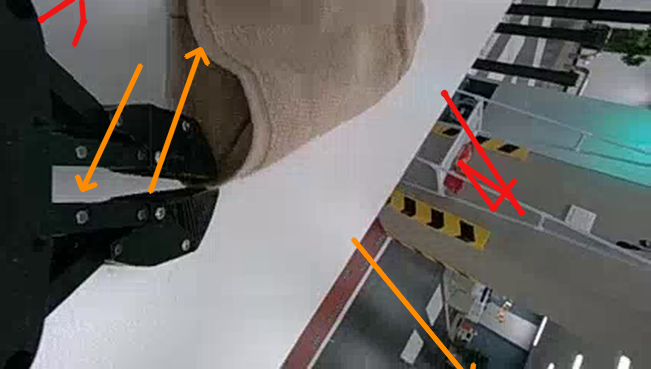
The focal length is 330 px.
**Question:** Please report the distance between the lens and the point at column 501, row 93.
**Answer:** roughly 2.40 meters

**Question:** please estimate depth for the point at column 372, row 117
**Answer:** roughly 0.37 meters

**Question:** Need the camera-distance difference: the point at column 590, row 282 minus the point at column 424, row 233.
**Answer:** roughly -0.70 meters

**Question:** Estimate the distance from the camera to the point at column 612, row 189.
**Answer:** roughly 1.82 meters

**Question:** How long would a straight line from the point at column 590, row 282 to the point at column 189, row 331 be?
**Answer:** roughly 1.99 meters

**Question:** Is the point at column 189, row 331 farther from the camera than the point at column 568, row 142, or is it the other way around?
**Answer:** the point at column 568, row 142

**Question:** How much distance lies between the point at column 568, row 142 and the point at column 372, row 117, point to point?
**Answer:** roughly 2.18 meters

